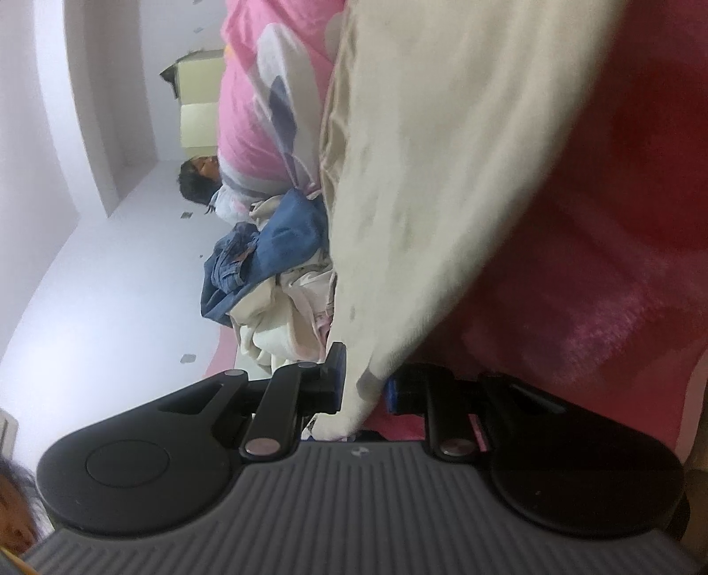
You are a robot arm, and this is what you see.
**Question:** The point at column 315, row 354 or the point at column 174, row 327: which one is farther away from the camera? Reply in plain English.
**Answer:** The point at column 174, row 327 is more distant.

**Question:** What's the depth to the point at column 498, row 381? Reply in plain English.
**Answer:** Its depth is about 91 millimetres.

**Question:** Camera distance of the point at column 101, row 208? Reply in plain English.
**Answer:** Close to 2356 millimetres.

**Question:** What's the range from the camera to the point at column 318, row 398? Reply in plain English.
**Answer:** Its depth is about 94 millimetres.

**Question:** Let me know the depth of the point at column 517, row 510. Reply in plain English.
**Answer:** It's roughly 42 millimetres from the lens.

